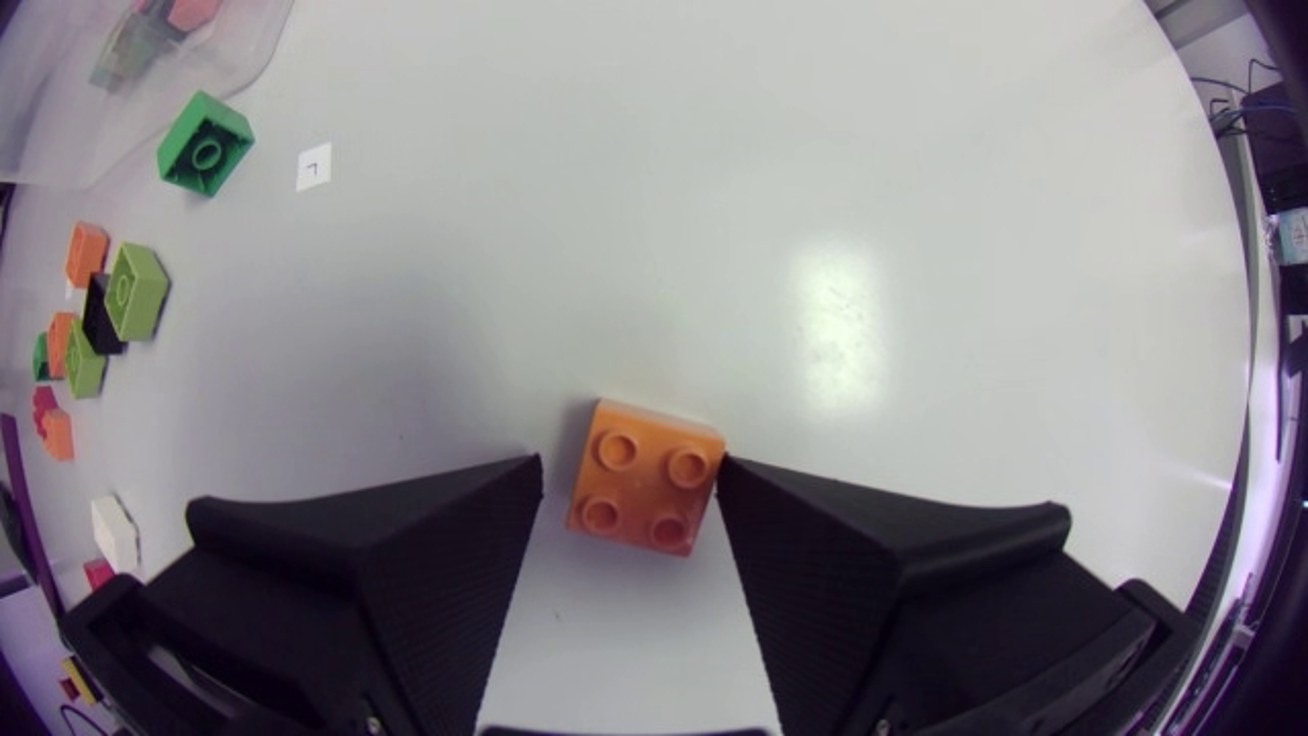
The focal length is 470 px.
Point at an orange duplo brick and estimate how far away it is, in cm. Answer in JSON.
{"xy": [650, 456], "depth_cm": 10.5}
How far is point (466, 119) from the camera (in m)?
0.123
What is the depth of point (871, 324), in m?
0.123
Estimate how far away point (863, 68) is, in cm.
12.3
